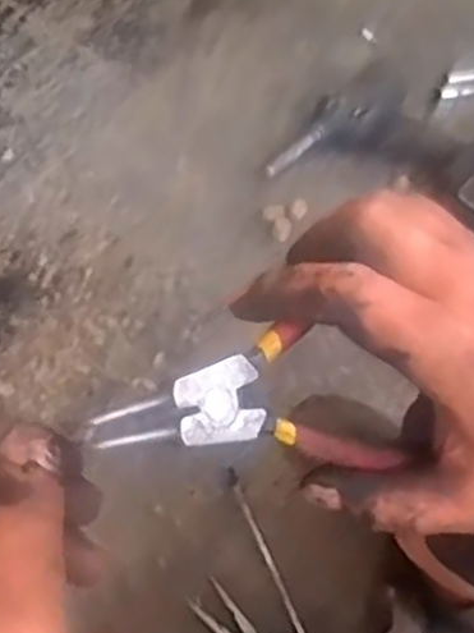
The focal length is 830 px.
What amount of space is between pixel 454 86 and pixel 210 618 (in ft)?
2.226

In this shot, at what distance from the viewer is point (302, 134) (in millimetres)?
985

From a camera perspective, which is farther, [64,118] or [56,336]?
[64,118]

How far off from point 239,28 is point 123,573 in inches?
27.54

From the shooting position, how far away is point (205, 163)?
1.005m

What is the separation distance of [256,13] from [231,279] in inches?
16.28

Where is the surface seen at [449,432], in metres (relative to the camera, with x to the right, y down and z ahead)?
(0.078, 0.042, 0.311)

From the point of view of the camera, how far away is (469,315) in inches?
11.47

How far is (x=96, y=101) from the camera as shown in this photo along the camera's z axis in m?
1.029

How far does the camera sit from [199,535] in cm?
78.1

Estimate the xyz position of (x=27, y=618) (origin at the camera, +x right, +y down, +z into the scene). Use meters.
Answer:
(-0.052, 0.074, 0.213)

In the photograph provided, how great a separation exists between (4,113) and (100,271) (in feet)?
0.816

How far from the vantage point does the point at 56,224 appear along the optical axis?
93.8cm

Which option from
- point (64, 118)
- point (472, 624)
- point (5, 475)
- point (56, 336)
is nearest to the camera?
point (5, 475)

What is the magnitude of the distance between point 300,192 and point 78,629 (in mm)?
524

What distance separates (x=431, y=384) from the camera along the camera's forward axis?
28.9 centimetres

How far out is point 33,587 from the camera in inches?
8.65

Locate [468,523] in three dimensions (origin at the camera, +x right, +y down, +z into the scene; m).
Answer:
(0.083, 0.074, 0.306)

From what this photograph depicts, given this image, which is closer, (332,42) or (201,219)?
(201,219)

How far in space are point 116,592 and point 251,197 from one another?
46.2cm

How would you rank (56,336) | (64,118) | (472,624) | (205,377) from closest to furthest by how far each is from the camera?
(205,377)
(472,624)
(56,336)
(64,118)

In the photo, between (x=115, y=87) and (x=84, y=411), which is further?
(x=115, y=87)

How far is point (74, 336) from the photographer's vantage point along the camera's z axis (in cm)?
88.1
